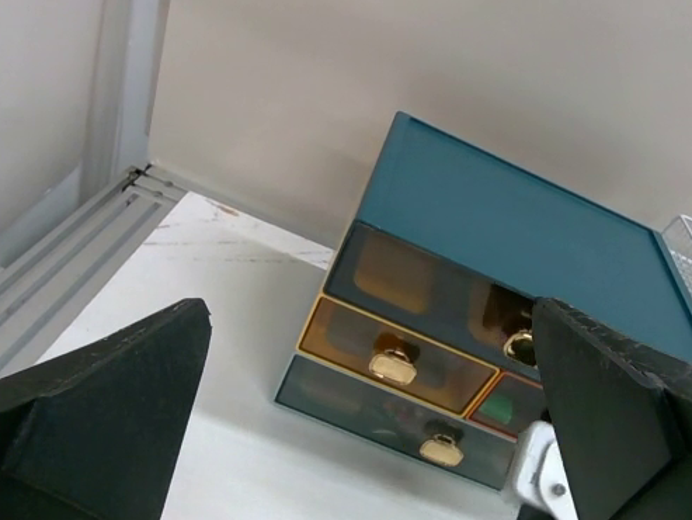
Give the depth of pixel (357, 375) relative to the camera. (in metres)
Estimated at 0.475 m.
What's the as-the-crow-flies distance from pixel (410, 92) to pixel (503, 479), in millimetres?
Straight line: 435 mm.
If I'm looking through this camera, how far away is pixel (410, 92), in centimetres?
64.3 cm.
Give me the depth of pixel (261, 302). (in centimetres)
63.0 cm.
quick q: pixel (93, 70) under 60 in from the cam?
Yep
